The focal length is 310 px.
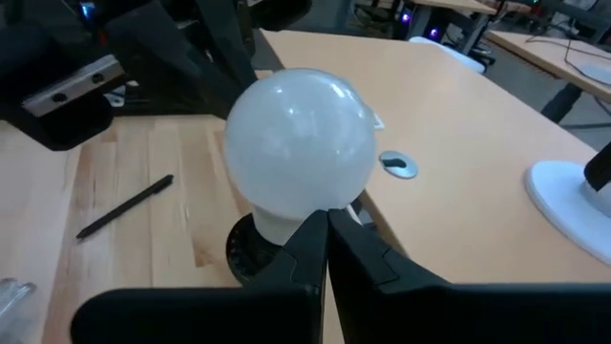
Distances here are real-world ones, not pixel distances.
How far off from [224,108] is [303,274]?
0.113 metres

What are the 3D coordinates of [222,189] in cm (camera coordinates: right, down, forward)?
(-11.8, 2.9, 44.8)

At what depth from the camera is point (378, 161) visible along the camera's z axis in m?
0.569

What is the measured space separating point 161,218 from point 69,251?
99 millimetres

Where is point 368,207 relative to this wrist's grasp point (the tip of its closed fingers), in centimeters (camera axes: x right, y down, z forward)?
(9.0, 4.2, 38.2)

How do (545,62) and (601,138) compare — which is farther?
(601,138)

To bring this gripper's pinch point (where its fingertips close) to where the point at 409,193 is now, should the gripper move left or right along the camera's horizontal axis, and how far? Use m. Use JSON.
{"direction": "right", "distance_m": 0.165}

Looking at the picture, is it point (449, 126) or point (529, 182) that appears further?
point (449, 126)

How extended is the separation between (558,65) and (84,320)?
1.580 meters

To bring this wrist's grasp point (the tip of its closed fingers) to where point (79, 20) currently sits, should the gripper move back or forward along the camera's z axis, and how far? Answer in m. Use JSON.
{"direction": "forward", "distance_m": 0.040}

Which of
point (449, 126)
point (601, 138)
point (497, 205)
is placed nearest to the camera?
point (497, 205)

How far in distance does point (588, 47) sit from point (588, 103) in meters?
2.757

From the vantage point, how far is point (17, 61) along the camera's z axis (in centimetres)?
13.2

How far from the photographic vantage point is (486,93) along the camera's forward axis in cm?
94.3

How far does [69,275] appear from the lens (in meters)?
0.319

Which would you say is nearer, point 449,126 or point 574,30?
point 449,126

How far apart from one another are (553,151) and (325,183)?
86.4cm

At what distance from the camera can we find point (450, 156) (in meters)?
0.632

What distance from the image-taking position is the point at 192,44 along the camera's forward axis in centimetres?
15.6

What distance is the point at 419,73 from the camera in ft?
3.125

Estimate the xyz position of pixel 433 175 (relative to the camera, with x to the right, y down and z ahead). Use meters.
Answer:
(0.239, 0.010, 0.569)

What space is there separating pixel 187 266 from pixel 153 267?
0.036m

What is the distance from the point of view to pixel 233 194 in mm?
446

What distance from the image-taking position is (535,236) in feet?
1.650

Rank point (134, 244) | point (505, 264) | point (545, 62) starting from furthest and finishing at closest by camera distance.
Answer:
point (545, 62) > point (505, 264) > point (134, 244)

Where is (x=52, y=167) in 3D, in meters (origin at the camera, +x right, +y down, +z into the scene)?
(-0.342, -0.003, 0.417)

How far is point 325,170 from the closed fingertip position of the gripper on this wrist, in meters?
0.021
